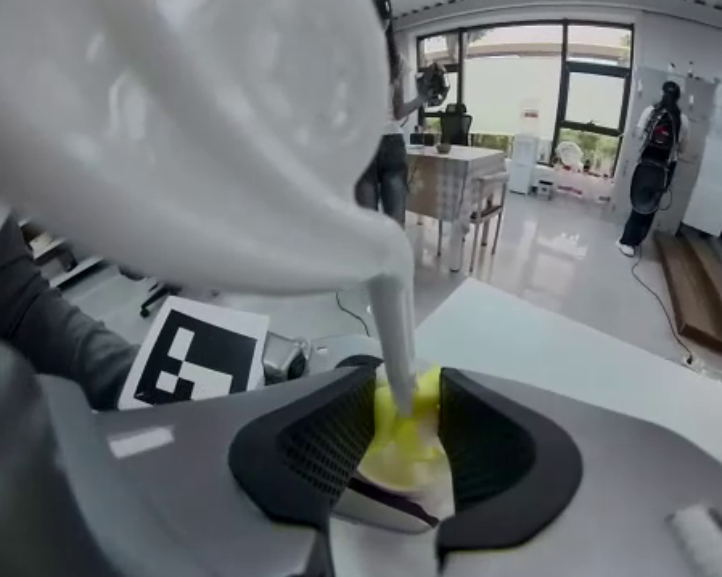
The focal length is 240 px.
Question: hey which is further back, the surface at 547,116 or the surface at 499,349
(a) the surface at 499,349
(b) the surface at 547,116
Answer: (b)

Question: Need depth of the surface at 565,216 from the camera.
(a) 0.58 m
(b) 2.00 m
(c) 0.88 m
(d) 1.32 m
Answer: (b)

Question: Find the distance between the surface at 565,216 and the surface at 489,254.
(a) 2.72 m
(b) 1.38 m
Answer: (b)

